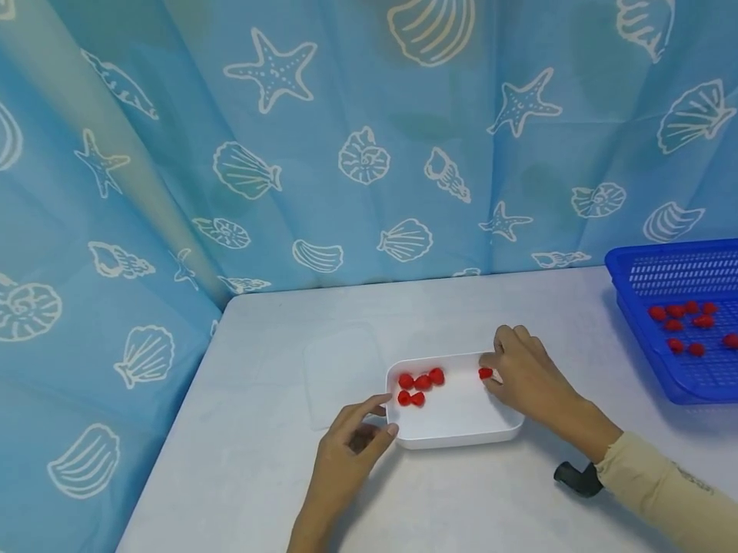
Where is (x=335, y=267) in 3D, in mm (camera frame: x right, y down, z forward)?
(-60, -18, 698)

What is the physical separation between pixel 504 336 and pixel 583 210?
0.891 ft

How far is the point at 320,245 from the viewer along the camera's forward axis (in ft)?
2.169

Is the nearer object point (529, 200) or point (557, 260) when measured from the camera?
point (529, 200)

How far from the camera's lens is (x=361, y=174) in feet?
1.816

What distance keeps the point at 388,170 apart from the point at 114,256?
383 millimetres

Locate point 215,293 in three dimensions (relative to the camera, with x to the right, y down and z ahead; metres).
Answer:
(-0.294, 0.035, 0.767)

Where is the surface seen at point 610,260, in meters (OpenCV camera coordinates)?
(0.354, -0.027, 0.530)

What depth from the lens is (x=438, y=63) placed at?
1.405ft

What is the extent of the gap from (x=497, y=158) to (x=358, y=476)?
48.5 cm

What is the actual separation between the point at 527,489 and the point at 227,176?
0.594 m

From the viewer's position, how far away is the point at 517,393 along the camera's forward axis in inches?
16.16

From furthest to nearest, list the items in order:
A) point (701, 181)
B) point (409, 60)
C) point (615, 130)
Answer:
point (701, 181) → point (615, 130) → point (409, 60)

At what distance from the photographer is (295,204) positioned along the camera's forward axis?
60.1 centimetres

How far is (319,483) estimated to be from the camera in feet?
1.387

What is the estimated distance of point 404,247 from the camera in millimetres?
663

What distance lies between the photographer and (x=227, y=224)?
0.647 m

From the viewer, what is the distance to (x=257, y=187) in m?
0.571

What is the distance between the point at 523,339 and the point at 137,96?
581 mm

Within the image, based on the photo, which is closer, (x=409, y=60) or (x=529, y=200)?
(x=409, y=60)

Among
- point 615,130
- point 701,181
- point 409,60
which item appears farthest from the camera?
point 701,181

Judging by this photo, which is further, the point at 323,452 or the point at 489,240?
the point at 489,240

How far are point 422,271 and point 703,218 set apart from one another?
1.558 feet
